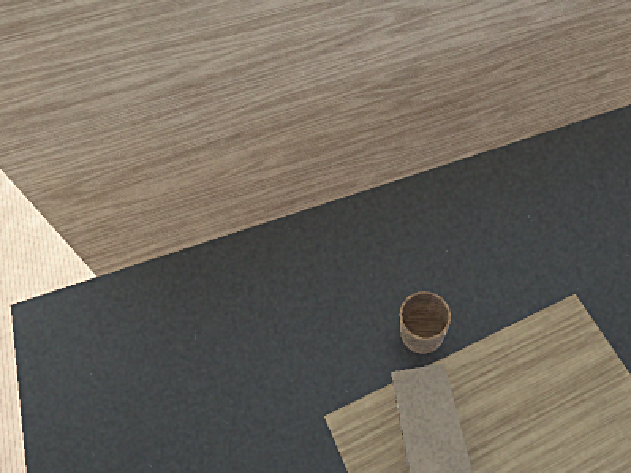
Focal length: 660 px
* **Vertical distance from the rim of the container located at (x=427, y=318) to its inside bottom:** 4.6 centimeters
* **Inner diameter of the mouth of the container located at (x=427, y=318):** 4.8 centimeters
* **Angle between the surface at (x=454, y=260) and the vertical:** 90°
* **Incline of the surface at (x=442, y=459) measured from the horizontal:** 14°
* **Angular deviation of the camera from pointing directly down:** 28°
